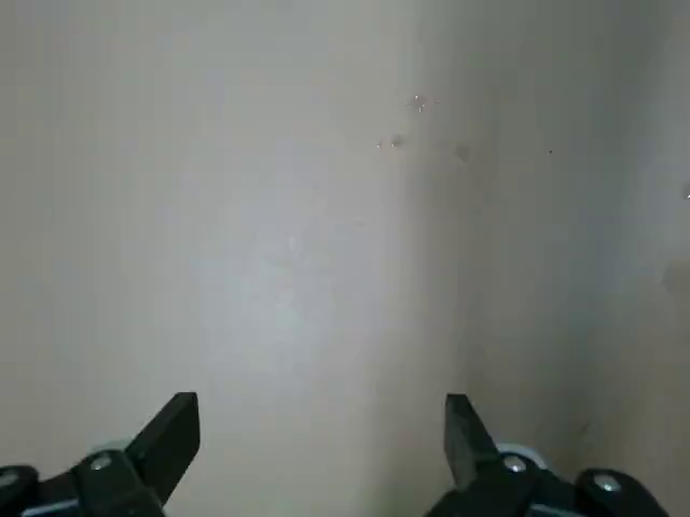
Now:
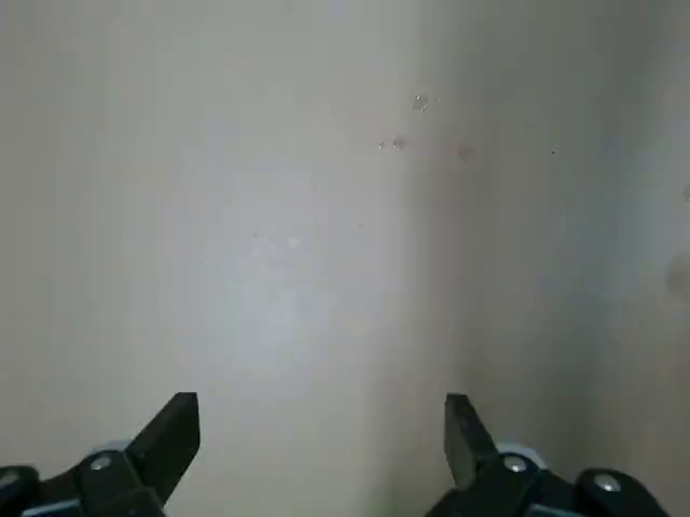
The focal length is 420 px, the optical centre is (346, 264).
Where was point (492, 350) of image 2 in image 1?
[490, 350]
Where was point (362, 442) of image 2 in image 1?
[361, 442]
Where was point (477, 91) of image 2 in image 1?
[475, 91]
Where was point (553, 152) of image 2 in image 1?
[551, 152]
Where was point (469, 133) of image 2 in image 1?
[467, 133]
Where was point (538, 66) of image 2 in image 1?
[536, 67]
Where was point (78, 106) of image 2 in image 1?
[78, 106]
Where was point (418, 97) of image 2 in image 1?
[417, 98]
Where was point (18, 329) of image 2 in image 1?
[18, 329]
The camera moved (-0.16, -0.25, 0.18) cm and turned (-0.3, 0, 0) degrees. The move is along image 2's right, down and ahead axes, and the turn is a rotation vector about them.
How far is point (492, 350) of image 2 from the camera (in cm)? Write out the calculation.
Match in image 1: (490, 350)
Lens distortion: small
With the camera's turn undone = (490, 350) rotated by (0.3, 0, 0) degrees = (490, 348)
Disparity in x = 490 − 492 = -2 px, too small to triangulate
Depth by eye ≈ 57.9 cm
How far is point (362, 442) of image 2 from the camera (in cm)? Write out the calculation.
Match in image 1: (361, 442)
Lens distortion: small
With the camera's turn undone = (361, 442) rotated by (0.3, 0, 0) degrees = (361, 439)
Disparity in y = 439 − 442 = -3 px, too small to triangulate
Depth by eye ≈ 61.6 cm
